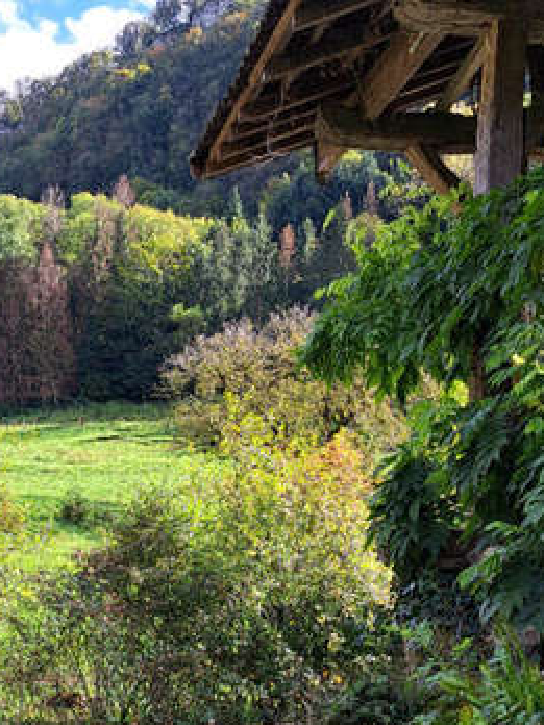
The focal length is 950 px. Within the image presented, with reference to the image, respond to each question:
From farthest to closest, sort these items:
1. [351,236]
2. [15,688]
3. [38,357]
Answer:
[38,357], [15,688], [351,236]

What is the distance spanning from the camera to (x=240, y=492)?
39.3 feet

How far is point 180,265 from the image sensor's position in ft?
182

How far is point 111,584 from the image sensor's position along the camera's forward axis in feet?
36.2

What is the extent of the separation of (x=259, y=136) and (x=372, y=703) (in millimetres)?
3684

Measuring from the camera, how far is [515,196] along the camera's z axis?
181 inches

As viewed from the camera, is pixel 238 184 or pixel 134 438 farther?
pixel 238 184

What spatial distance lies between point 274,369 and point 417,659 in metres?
15.6

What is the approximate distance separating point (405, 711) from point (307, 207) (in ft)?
211

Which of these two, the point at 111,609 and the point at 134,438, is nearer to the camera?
the point at 111,609

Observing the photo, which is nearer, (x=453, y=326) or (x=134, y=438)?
(x=453, y=326)

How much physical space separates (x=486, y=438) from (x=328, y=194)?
67.3 metres

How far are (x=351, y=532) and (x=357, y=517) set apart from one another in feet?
0.76

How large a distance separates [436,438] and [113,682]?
23.3 feet

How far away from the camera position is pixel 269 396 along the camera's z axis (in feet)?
63.2

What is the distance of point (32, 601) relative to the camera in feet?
36.2

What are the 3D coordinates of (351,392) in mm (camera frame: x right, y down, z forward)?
(1542, 654, 19275)

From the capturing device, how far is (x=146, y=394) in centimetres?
4895

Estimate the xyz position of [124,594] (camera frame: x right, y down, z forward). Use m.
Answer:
(-1.75, 2.75, 10.93)

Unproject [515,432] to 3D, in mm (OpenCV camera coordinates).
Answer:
(1011, 306, 4096)

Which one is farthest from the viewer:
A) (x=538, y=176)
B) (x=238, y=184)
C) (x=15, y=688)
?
(x=238, y=184)

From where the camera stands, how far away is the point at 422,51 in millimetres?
5730

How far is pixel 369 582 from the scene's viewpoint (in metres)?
11.1
